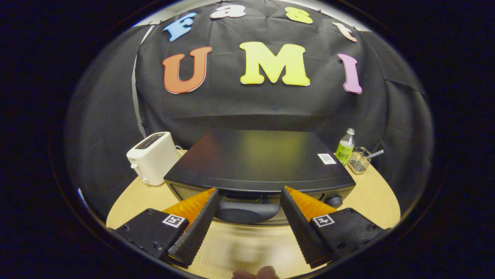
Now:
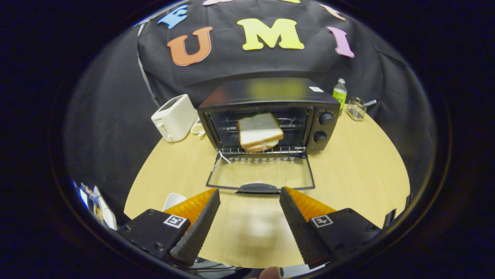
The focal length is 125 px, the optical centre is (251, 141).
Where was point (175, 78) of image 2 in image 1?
[163, 107]
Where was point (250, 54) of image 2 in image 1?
[248, 89]
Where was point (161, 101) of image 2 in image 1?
[147, 129]
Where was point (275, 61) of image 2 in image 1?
[275, 101]
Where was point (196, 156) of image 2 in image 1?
hidden
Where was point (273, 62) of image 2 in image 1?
[272, 102]
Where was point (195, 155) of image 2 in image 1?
hidden
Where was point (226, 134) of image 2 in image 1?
hidden
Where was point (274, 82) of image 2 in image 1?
[271, 140]
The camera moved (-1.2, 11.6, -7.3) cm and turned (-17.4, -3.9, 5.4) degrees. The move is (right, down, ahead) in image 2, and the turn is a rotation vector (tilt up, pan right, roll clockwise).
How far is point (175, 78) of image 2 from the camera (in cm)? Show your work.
Match in image 1: (163, 107)
Lens distortion: too large to triangulate
Depth by eye ≈ 59.6 cm
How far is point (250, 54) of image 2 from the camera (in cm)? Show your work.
Match in image 1: (248, 89)
Lens distortion: too large to triangulate
Depth by eye ≈ 51.3 cm
